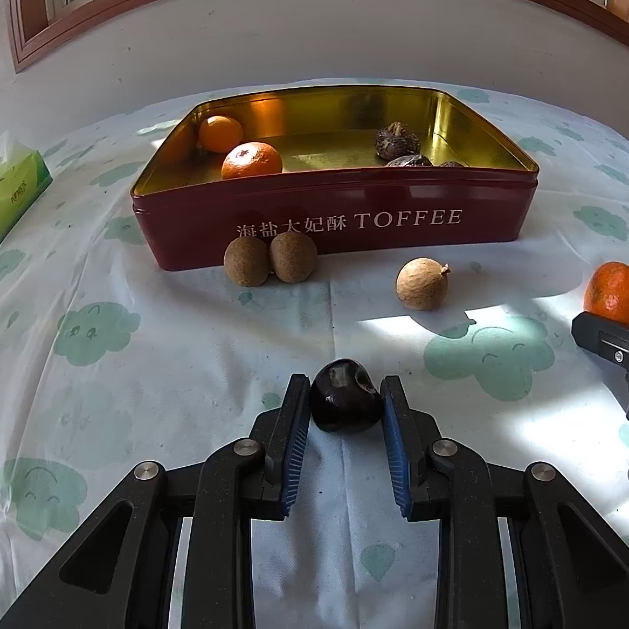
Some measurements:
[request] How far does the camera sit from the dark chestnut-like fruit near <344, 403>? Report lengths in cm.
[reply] 10.6 cm
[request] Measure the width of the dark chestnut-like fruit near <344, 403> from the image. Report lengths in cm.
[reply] 2.4 cm
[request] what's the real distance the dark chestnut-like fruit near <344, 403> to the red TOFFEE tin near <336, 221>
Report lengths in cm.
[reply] 9.6 cm
